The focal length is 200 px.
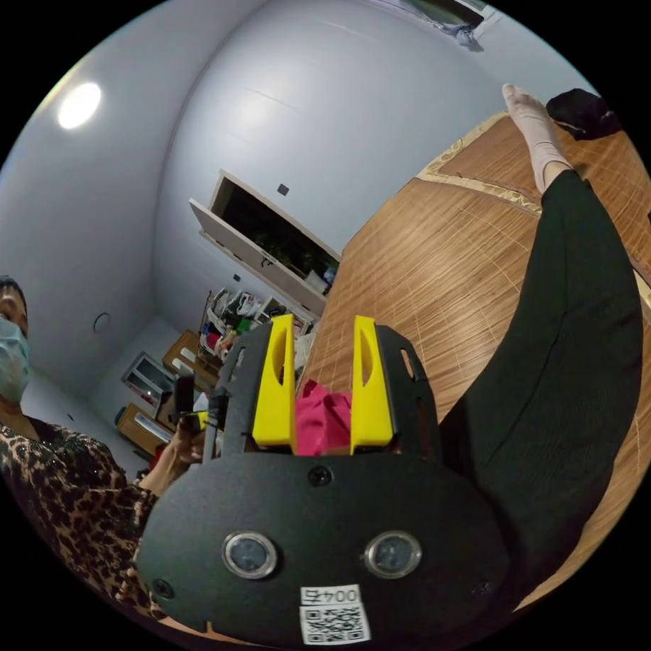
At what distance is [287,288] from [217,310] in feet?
4.686

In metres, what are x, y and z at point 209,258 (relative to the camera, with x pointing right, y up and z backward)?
(-2.053, 1.180, -3.072)

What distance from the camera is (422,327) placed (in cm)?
39.5

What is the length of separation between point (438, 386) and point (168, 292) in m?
5.550

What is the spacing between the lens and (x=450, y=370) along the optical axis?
0.284 metres

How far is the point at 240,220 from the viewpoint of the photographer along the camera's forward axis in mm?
2911

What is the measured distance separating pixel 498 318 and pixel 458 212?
0.437m

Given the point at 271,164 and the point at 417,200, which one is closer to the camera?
the point at 417,200

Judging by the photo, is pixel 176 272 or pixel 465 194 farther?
pixel 176 272

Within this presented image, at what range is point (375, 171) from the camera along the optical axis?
69.08 inches

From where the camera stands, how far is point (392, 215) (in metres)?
1.036

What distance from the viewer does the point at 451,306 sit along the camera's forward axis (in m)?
0.352

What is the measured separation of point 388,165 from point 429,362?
2.272 metres

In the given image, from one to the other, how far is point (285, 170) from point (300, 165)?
20.1 centimetres

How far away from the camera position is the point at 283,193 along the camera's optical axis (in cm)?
215.3

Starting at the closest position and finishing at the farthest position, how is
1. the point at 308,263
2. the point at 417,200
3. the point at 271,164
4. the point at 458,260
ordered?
the point at 458,260 < the point at 417,200 < the point at 271,164 < the point at 308,263

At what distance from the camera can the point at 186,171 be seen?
6.597ft

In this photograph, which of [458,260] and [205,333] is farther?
[205,333]

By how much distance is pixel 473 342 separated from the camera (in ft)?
0.885

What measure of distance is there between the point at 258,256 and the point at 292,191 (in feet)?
3.034

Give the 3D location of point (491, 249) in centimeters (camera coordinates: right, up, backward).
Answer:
(34.8, 15.9, -31.4)

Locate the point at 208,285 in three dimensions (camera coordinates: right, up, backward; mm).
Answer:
(-2331, 801, -3518)

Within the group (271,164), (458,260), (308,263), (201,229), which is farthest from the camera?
(308,263)
